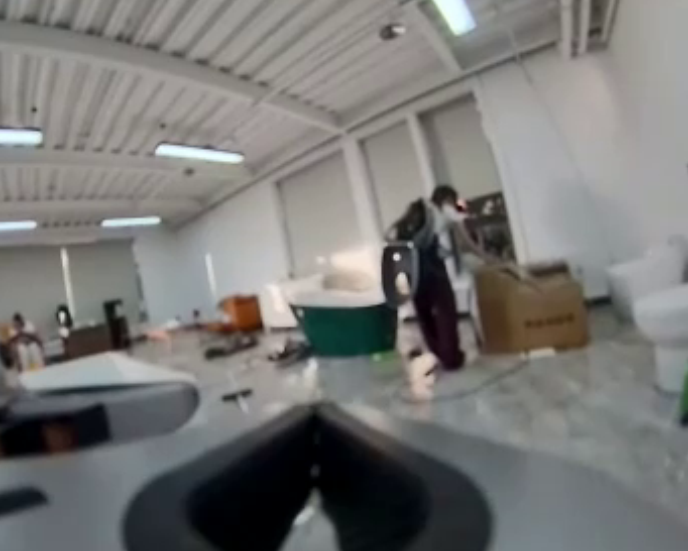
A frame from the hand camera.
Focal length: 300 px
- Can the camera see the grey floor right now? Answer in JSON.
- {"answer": true}
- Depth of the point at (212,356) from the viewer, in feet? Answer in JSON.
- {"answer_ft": 12.4}
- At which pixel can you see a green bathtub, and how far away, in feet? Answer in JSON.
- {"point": [350, 327], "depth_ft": 9.4}
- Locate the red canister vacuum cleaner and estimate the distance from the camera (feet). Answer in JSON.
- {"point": null, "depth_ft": null}
